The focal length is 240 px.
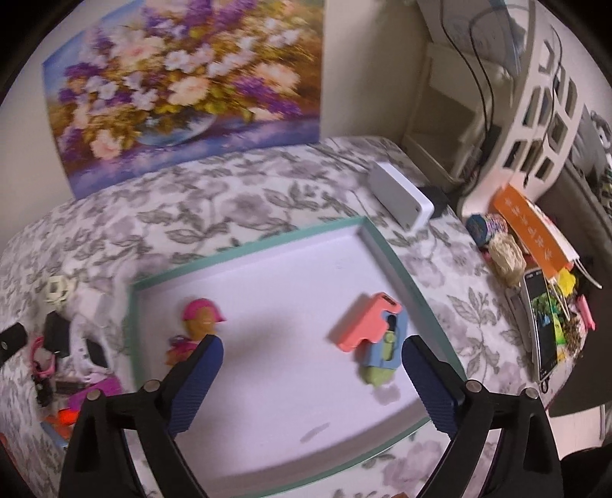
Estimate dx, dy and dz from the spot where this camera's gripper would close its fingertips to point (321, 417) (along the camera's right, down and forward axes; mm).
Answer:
(9, 93, 48)

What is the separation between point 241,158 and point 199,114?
0.395 feet

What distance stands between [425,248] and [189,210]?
1.113 ft

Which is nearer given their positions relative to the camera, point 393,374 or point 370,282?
point 393,374

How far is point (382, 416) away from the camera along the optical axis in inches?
7.04

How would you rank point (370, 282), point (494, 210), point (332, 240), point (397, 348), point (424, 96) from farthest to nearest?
1. point (424, 96)
2. point (494, 210)
3. point (332, 240)
4. point (370, 282)
5. point (397, 348)

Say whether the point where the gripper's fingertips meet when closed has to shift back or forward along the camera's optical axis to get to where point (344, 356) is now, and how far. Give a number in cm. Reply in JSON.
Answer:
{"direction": "forward", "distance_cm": 8.1}

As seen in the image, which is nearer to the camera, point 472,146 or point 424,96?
point 472,146

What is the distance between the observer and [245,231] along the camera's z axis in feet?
0.943

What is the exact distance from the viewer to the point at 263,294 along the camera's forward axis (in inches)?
9.43

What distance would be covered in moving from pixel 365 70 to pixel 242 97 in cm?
27.7

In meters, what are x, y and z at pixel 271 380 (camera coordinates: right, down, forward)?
(-0.035, 0.099, 0.193)

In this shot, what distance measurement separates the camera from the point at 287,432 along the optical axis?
0.552 ft

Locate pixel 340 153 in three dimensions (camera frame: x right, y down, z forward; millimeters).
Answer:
(58, -223, 410)

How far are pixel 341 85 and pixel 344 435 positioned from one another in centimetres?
58.5

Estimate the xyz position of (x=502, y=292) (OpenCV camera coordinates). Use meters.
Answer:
(0.289, 0.035, 0.265)

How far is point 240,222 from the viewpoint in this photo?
0.294 metres

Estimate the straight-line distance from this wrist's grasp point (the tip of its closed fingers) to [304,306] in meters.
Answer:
0.107

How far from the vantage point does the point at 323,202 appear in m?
0.326

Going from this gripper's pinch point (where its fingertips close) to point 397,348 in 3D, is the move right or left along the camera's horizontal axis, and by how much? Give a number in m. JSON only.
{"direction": "right", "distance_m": 0.079}

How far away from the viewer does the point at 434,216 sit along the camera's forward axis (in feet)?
1.054

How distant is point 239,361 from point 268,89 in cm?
41.7

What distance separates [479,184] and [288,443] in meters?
0.430

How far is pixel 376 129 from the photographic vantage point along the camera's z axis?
492 mm

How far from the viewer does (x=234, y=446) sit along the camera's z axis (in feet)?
0.510

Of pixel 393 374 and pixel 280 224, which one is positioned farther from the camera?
pixel 280 224

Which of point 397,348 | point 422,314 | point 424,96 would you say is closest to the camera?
point 397,348
